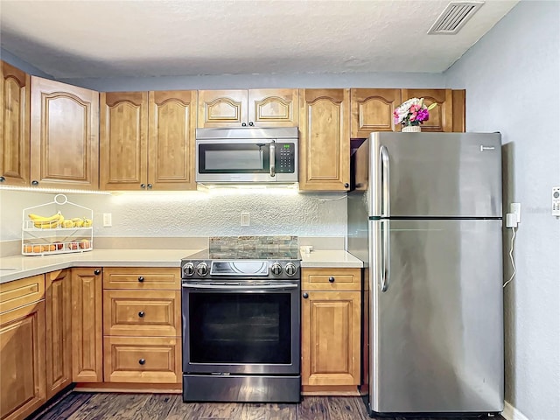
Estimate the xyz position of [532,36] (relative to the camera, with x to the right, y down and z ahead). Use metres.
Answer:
(1.33, -0.92, 1.75)

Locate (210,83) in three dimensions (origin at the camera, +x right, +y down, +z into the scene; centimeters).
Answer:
(-59, -107, 282)

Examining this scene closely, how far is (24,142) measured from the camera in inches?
86.9

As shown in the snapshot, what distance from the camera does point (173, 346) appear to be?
219 centimetres

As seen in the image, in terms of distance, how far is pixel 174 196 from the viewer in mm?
2865

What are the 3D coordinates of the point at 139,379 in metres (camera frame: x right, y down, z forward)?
(-0.93, 1.12, 2.20)

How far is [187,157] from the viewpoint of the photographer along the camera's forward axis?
2.51 m

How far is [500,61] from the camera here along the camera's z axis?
6.64 feet

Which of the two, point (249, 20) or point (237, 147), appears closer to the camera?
point (249, 20)

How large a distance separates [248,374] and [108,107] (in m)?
2.19

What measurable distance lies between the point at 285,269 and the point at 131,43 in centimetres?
187

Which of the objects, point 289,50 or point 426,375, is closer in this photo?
point 426,375

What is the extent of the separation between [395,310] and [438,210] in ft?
2.05

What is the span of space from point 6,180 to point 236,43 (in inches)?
67.6

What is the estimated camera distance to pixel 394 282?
1.91 metres

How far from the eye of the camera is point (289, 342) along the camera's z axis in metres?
2.16

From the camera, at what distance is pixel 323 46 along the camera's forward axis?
234cm

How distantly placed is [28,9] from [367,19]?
1976 millimetres

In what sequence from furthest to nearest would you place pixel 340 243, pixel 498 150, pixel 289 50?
pixel 340 243 → pixel 289 50 → pixel 498 150

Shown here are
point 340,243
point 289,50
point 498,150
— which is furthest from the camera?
point 340,243

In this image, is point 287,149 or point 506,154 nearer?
point 506,154

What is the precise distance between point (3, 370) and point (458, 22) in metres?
3.19

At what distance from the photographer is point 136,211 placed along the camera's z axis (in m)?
2.87
